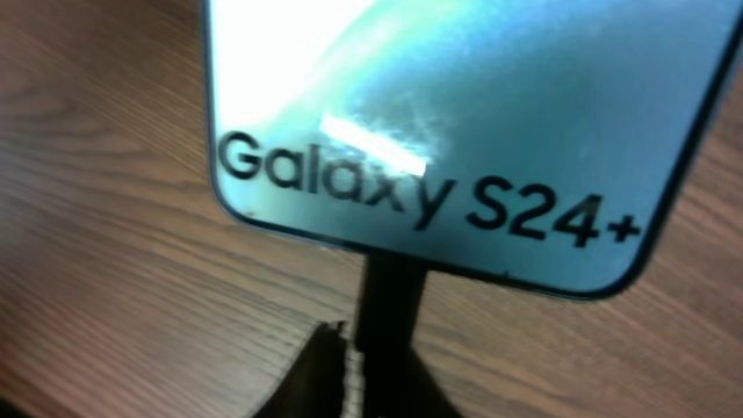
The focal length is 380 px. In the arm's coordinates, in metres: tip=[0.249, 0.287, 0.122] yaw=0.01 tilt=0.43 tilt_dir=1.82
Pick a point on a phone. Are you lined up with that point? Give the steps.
Phone: at (457, 134)
Spot straight below the gripper: (392, 263)
Gap right in the image ≈ 0.017 m
Gap up in the image ≈ 0.047 m
Image right, in the arm's axes = (cos(yaw), sin(yaw)) = (cos(0.01), sin(0.01)) = (1.000, 0.010)
Image up, in the arm's axes = (-sin(yaw), cos(yaw)) = (-0.010, 1.000)
Move = gap right × image right + gap up × image up = 0.017 × (1.000, 0.010) + 0.047 × (-0.010, 1.000) = (0.017, 0.047) m
Target = tip + move = (0.249, 0.287) + (0.017, 0.047) = (0.266, 0.334) m
Distance to move = √(0.017² + 0.047²) = 0.050 m
Lined up (within 0.02 m)? 0.050 ≥ 0.02, so no
